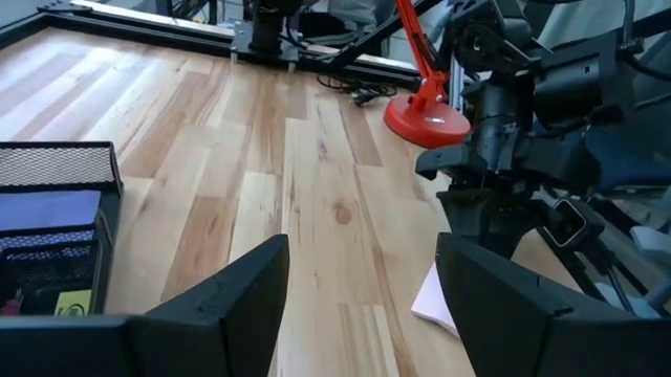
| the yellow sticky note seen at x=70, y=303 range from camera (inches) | 8.9 |
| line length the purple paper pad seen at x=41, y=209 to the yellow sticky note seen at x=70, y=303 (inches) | 4.1 |
